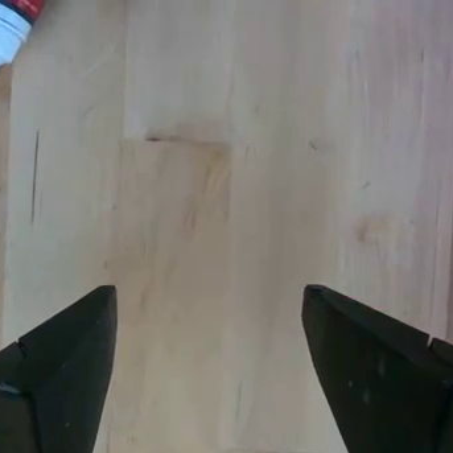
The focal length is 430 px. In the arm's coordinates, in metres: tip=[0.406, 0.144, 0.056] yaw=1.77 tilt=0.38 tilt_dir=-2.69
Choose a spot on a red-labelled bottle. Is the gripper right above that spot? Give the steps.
Red-labelled bottle: pixel (3, 45)
Going straight down, the gripper lands at: (222, 287)
Gap right in the picture ≈ -0.081 m
Gap up in the picture ≈ 0.092 m
Picture right, in the arm's axes = (cos(yaw), sin(yaw)) = (cos(1.77), sin(1.77)) = (-0.198, 0.980)
Picture up, in the arm's axes = (-sin(yaw), cos(yaw)) = (-0.980, -0.198)
Move = gap right * picture right + gap up * picture up = -0.081 * (-0.198, 0.980) + 0.092 * (-0.980, -0.198) = (-0.074, -0.098) m
Goal = tip + move = (0.406, 0.144) + (-0.074, -0.098) = (0.332, 0.046) m
Distance to move = sqrt((-0.074)^2 + (-0.098)^2) = 0.123 m
Lined up (within 0.02 m)? 0.123 >= 0.02, so no
